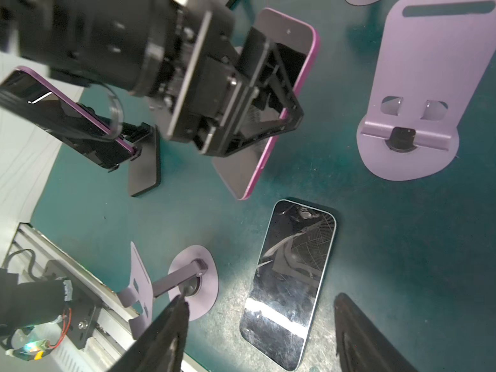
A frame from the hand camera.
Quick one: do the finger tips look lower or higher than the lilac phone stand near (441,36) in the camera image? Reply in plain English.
The finger tips are lower in the camera image.
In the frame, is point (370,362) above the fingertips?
No.
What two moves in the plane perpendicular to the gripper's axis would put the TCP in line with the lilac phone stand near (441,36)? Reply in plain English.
The in-plane displacement from the gripper axis to the lilac phone stand near (441,36) amounts to 10.9 centimeters to the right and 10.3 centimeters up.
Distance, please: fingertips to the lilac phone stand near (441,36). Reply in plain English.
Measured from the fingertips, the lilac phone stand near (441,36) is 17.3 centimeters away.
